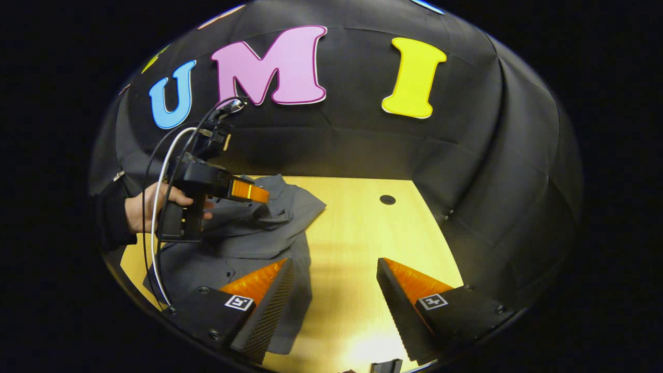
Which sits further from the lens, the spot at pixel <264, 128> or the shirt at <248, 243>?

spot at pixel <264, 128>

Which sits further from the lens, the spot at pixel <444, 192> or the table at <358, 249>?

spot at pixel <444, 192>

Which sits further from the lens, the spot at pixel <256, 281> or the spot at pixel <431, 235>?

spot at pixel <431, 235>

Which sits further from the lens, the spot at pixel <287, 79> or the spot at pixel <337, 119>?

spot at pixel <337, 119>

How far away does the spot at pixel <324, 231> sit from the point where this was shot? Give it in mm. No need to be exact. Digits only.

419

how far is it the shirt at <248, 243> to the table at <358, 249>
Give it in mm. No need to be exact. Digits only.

259

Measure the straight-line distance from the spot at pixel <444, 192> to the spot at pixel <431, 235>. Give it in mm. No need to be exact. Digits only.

308

